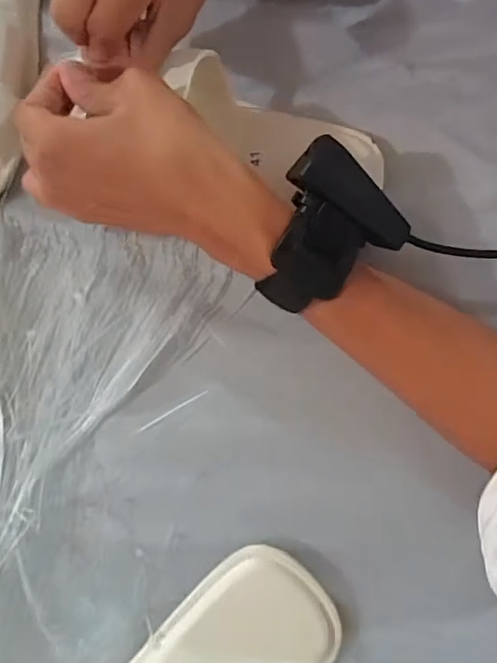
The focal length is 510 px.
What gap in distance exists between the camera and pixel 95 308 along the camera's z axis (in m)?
0.317

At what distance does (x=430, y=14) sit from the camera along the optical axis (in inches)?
12.36

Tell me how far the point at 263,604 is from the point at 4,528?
5.81 inches

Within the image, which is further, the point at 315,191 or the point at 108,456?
the point at 108,456

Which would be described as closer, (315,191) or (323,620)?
(315,191)

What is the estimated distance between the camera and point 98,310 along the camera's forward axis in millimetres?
317

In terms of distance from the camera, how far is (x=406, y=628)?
1.000 feet

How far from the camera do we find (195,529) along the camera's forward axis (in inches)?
12.28

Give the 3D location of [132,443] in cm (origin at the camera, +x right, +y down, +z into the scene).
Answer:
(-6.8, 6.3, 31.7)

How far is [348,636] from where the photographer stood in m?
0.307

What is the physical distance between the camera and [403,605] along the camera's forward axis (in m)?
0.306

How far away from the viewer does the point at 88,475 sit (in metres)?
0.314

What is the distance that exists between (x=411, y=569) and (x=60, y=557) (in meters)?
0.198

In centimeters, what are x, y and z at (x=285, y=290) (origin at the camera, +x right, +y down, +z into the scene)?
(1.8, -2.2, 24.5)

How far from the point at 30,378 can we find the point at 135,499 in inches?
3.73

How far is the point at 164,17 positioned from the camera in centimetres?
26.0

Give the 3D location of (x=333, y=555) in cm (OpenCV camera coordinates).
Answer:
(4.9, 12.5, 31.1)

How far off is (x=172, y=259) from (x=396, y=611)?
23.9 cm

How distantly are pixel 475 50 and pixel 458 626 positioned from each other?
35.1cm

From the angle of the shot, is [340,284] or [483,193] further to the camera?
[483,193]

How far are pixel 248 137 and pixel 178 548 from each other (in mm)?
247
